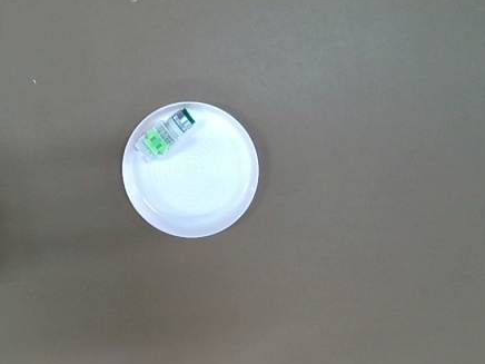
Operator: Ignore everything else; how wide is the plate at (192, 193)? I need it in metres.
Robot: About 0.184 m.
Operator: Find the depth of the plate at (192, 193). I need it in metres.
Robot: About 0.603 m.
